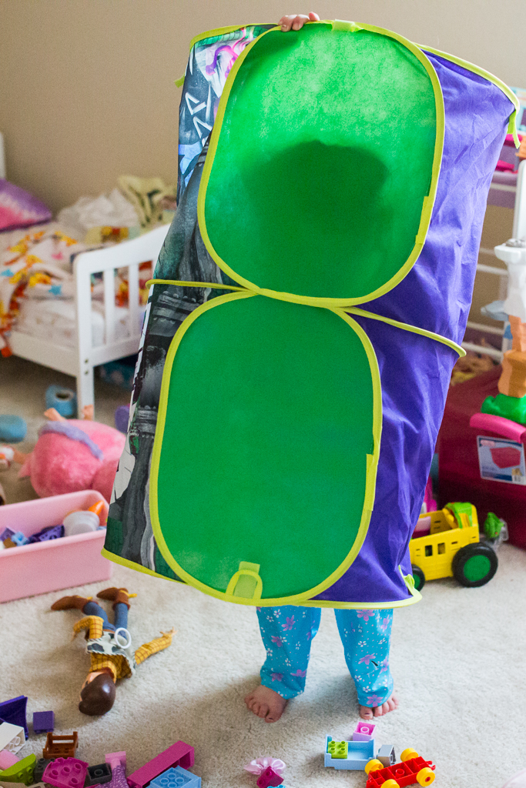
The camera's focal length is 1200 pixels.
From the image, the width of the pink stuffed animal is estimated at 0.23 m.
Looking at the pink stuffed animal and the child at (393, 355), what sits nearer the lens is the child.
Relative to the camera, the blue lego brick at (353, 755) sits at a depth of 1.93 m.
